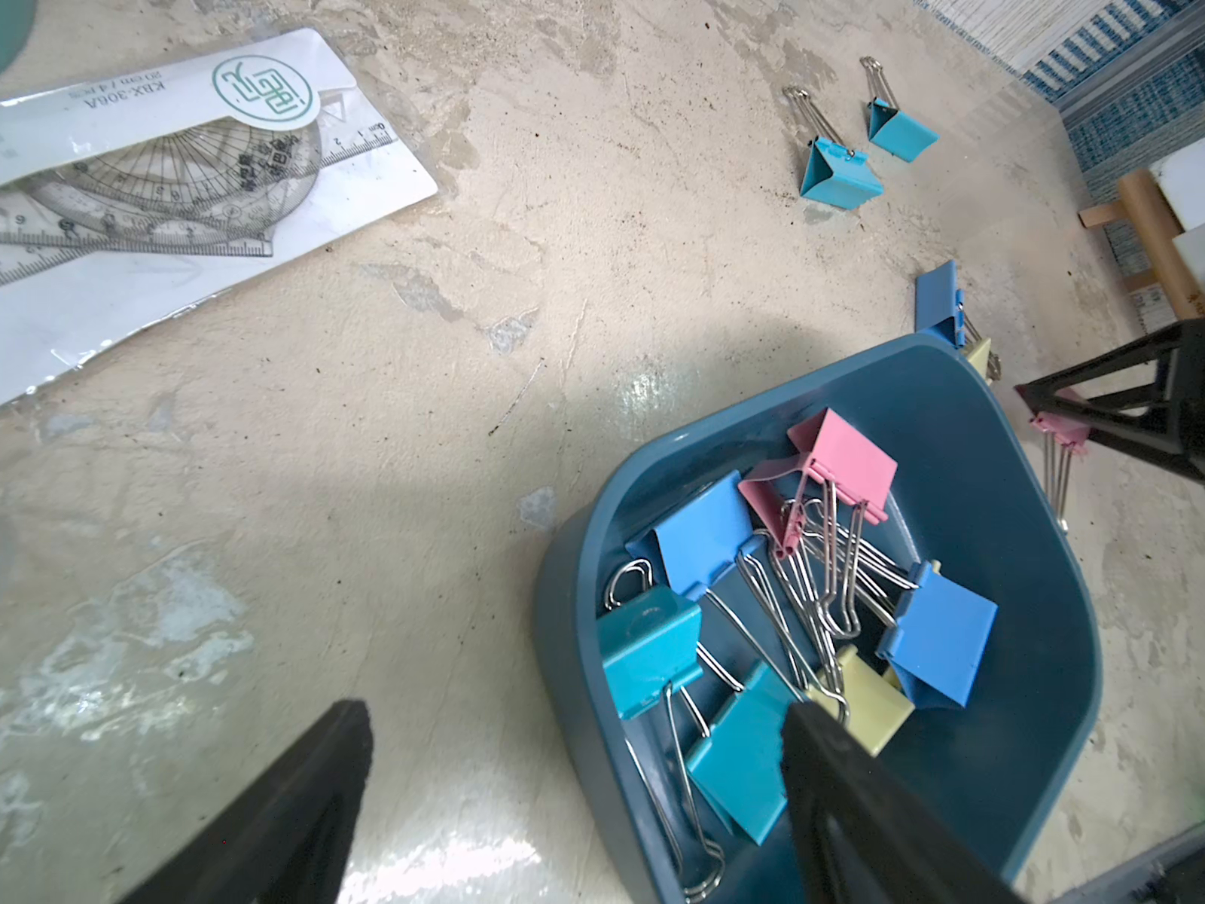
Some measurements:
> How wide is the blue clip @ 934,645 where the fingers would close on it in inches?
1.5
